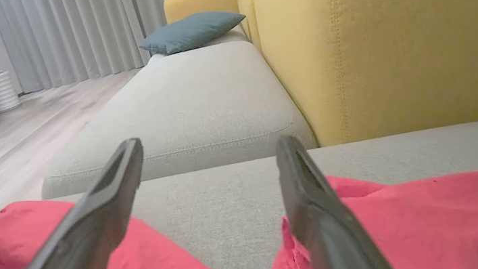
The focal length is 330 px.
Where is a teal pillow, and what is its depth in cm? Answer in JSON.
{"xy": [206, 25], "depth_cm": 172.1}
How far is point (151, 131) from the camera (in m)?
0.68
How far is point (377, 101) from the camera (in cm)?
50.8
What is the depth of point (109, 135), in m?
0.71
